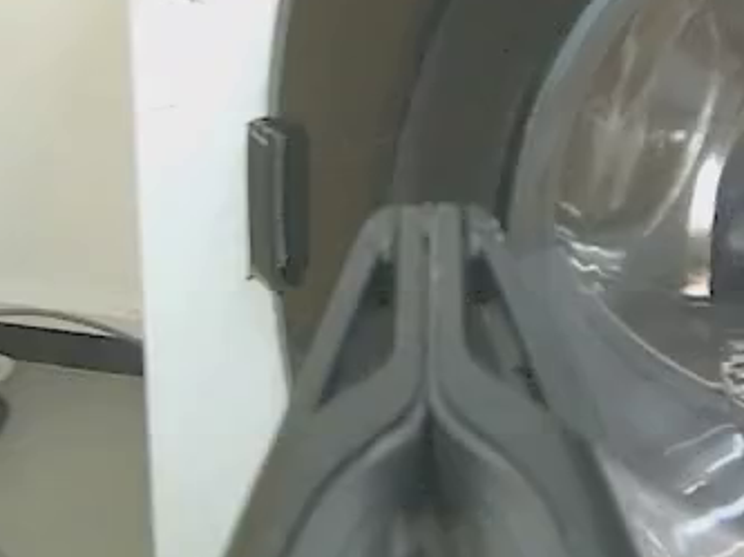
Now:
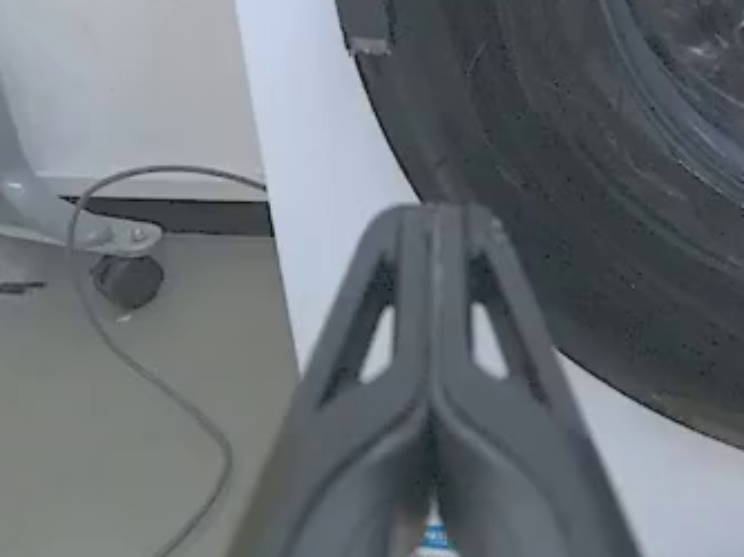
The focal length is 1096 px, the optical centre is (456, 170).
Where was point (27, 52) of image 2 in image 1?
out of view
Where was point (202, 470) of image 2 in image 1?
out of view
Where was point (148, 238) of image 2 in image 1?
out of view
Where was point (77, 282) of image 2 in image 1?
out of view
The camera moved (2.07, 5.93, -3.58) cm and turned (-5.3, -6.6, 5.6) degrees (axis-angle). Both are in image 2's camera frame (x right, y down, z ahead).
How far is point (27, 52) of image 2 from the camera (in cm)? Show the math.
Same point in image 1: out of view, so can't triangulate
Depth by eye ≈ 117.3 cm
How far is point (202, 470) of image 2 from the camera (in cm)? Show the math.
Same point in image 1: out of view, so can't triangulate
Depth by eye ≈ 88.9 cm
